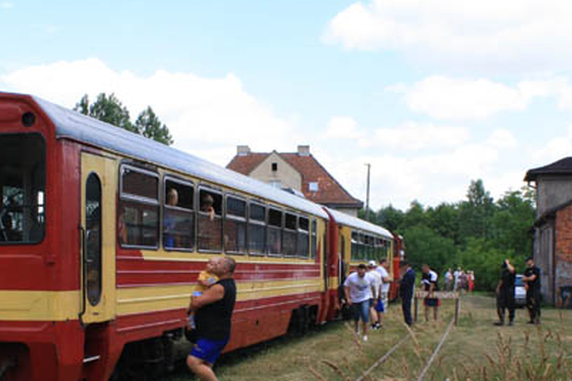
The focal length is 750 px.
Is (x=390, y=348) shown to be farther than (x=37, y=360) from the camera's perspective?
Yes

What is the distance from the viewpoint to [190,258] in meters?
9.82

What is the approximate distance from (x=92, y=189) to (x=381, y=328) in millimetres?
11318

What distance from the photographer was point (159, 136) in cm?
6759

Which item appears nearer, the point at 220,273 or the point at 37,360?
the point at 37,360

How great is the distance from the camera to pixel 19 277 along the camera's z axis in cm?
675

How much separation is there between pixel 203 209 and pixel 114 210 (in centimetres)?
265

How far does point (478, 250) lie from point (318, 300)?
4792 centimetres

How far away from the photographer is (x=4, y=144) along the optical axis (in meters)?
7.10

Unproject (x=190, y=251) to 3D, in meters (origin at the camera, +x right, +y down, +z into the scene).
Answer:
(-1.26, 0.81, 9.83)

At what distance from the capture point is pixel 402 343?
1353 centimetres

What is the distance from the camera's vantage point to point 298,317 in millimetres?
16440

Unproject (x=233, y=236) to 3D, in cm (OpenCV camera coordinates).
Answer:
(-81, 70, 1150)

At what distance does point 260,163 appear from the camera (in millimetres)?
69820

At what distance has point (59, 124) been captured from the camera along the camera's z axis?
690cm

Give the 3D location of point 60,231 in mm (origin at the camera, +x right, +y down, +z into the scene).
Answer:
(-2061, 379, 6797)

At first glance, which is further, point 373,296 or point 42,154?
point 373,296

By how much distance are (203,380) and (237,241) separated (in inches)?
148

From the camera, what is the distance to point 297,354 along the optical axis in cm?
1337

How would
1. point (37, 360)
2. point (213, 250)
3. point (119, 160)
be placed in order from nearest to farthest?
point (37, 360) < point (119, 160) < point (213, 250)

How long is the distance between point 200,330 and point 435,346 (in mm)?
6342

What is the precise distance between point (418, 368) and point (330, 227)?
8.00m

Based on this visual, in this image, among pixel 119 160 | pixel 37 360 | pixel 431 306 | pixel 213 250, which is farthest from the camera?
pixel 431 306
